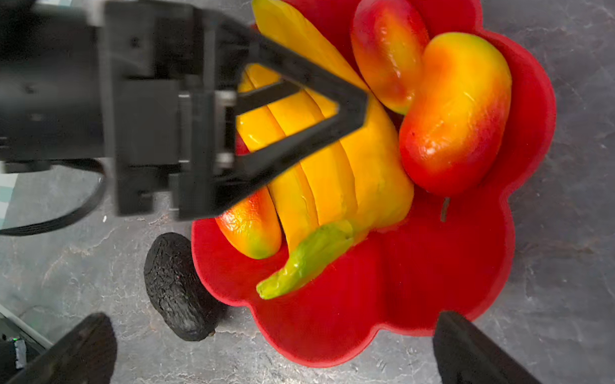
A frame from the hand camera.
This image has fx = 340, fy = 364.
In this image, the depth of the bowl at [453, 273] is roughly 19 centimeters.
In this image, the depth of the avocado at [179, 289] is roughly 27 centimeters.
In this image, the depth of the spot at [611, 219] is roughly 20 centimeters.
In this image, the depth of the bananas at [331, 183] is roughly 22 centimeters.
In this image, the depth of the spot at [537, 9] is roughly 22 centimeters.
In this image, the depth of the spot at [394, 293] is roughly 21 centimeters.
The camera sees the spot at [573, 131] at a depth of 21 centimeters.
